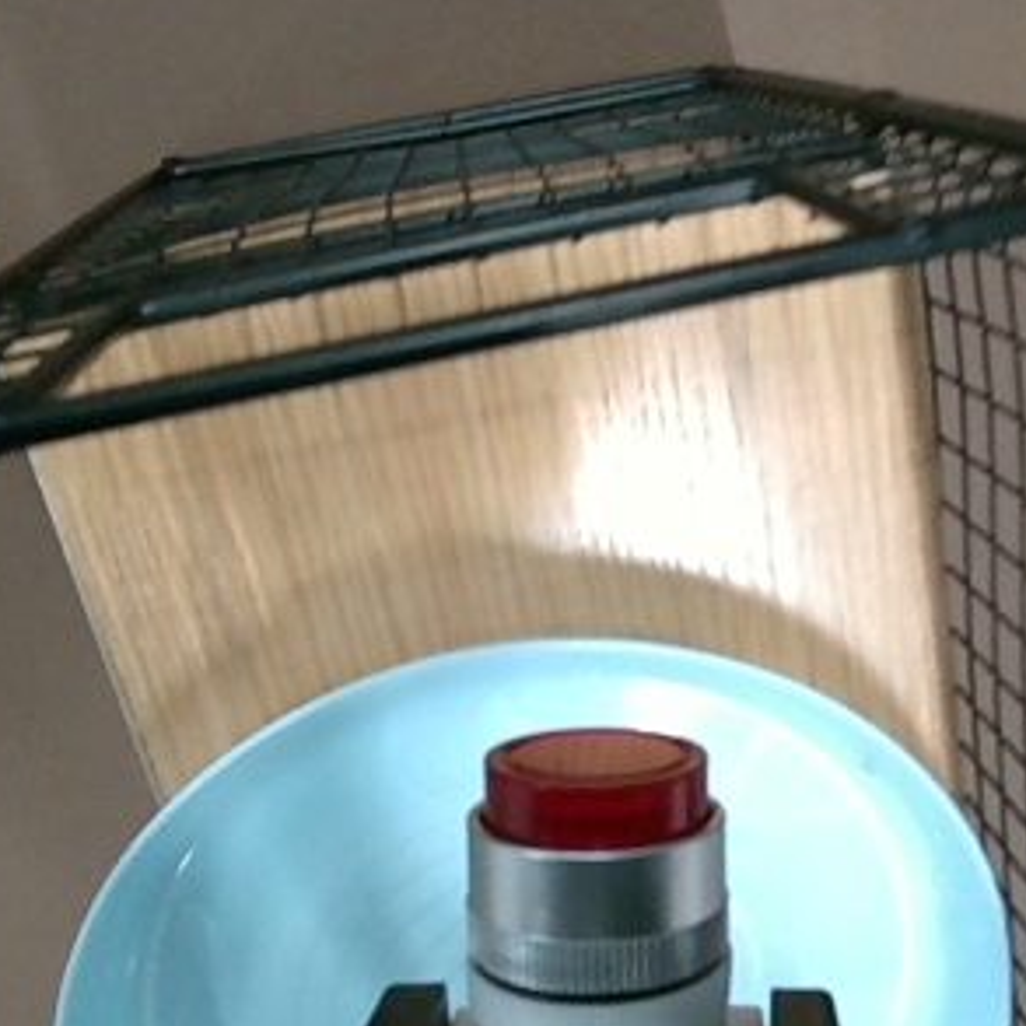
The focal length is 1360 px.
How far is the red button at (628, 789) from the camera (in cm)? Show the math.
Actual size: about 2.2 cm
Endpoints: (488, 789), (705, 789)
Size in pixels = 705 - 488 = 217 px
Distance from the camera = focal length * actual size / size in pixels = 1360 * 2.2 / 217 = 13.8 cm
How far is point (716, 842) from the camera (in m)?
0.140
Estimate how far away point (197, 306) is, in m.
0.185
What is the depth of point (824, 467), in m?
0.246
